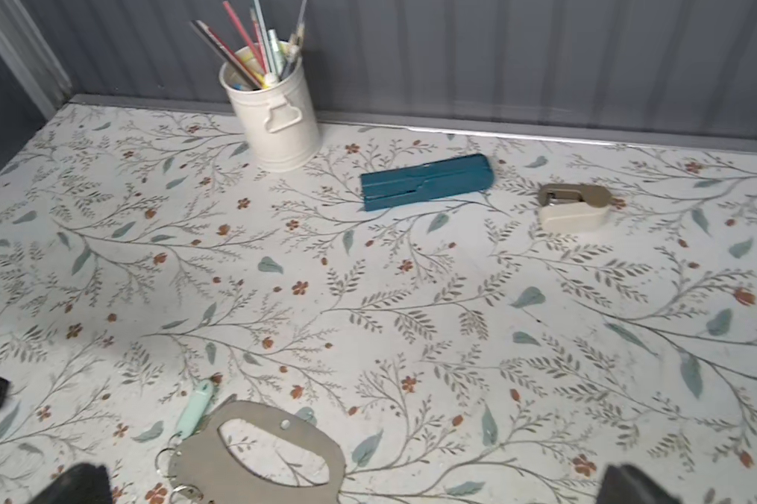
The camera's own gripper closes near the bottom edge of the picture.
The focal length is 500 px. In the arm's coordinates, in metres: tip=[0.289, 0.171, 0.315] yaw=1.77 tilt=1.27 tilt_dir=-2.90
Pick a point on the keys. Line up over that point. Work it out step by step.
Keys: at (195, 409)
Spot straight below the gripper: below the picture
Offset right in the picture ≈ -0.183 m
Offset up in the picture ≈ 0.164 m
Picture right, in the arm's axes = (cos(yaw), sin(yaw)) = (cos(1.77), sin(1.77)) = (-0.198, 0.980)
Picture up, in the arm's axes = (-sin(yaw), cos(yaw)) = (-0.980, -0.198)
Move = offset right × picture right + offset up × picture up = -0.183 × (-0.198, 0.980) + 0.164 × (-0.980, -0.198) = (-0.124, -0.212) m
Goal = tip + move = (0.289, 0.171) + (-0.124, -0.212) = (0.165, -0.041) m
Length of the move = √((-0.124)² + (-0.212)²) = 0.246 m
Lined up to begin with (within 0.02 m)? 0.246 ≥ 0.02, so no
